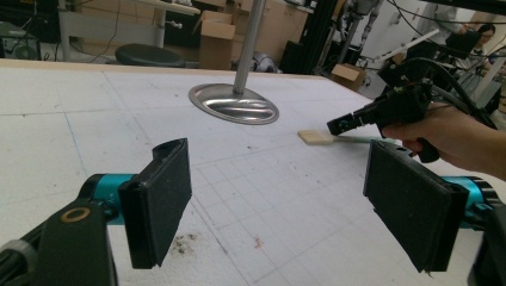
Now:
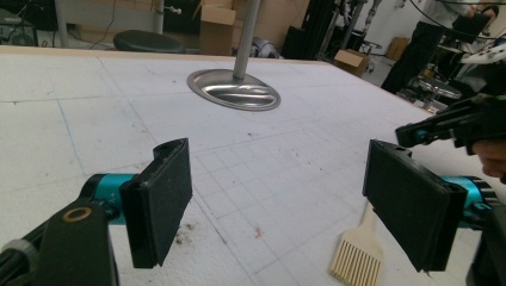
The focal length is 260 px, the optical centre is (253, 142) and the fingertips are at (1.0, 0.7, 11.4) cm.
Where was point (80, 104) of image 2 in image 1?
[86, 117]
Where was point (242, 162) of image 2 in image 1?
[242, 174]
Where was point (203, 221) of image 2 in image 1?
[204, 231]
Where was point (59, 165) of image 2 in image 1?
[66, 175]
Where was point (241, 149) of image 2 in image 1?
[241, 162]
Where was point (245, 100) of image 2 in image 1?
[245, 114]
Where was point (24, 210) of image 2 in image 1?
[34, 219]
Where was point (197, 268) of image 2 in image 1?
[199, 277]
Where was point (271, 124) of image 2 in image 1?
[270, 137]
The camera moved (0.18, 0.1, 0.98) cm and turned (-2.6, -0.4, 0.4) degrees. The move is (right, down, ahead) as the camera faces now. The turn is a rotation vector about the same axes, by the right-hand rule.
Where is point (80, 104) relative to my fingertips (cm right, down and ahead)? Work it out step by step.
Match in image 1: (86, 117)
Lens distortion: small
With the camera's turn undone = (86, 117) rotated by (2.6, 0.4, -0.4) degrees = (87, 106)
Parallax in x = 87 − 80 = 7 px, too small to triangulate
Depth by eye ≈ 27.1 cm
Right of the camera ≈ -18.2 cm
Down from the camera ≈ -4.1 cm
From the fingertips = (right, down, depth) − fingertips = (-18.2, -4.1, 27.1) − (1.0, 0.7, 11.4) = (-19.2, -4.8, 15.7) cm
Between the fingers? no
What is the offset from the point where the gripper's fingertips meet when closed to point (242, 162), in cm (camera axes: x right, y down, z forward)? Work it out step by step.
Match in image 1: (242, 174)
Lens distortion: small
With the camera's turn undone = (242, 174) rotated by (2.6, 0.4, -0.4) degrees = (244, 162)
Parallax in x = 244 − 242 = 2 px, too small to triangulate
Depth by eye ≈ 25.7 cm
Right of the camera = (x − centre x) × depth ÷ focal length = (242 − 253) × 25.7 ÷ 260 = -1.1 cm
Down from the camera = (y − centre y) × depth ÷ focal length = (162 − 142) × 25.7 ÷ 260 = 2.0 cm
From the fingertips = (right, down, depth) − fingertips = (-1.1, 2.0, 25.7) − (1.0, 0.7, 11.4) = (-2.1, 1.3, 14.3) cm
Between the fingers? no
